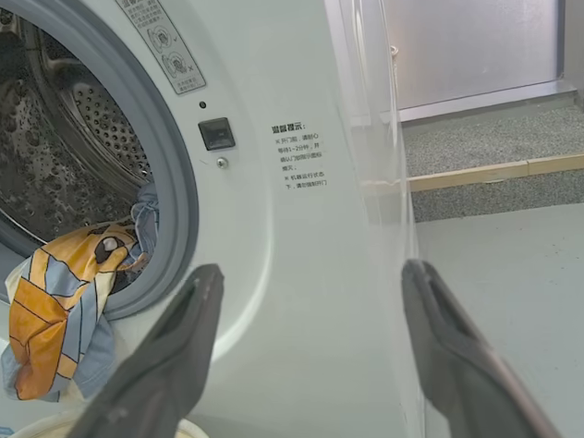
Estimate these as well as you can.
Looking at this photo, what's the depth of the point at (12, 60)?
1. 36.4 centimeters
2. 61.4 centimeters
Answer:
2
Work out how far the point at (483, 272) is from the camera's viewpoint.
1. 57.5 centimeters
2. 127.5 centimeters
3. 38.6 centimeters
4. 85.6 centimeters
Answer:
4
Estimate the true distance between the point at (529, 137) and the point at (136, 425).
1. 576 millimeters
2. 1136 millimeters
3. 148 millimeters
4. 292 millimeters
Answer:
2
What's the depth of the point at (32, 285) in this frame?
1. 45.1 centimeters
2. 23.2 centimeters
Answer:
1
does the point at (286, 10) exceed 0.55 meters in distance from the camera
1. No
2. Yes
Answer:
1
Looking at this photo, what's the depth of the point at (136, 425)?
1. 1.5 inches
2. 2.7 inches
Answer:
2
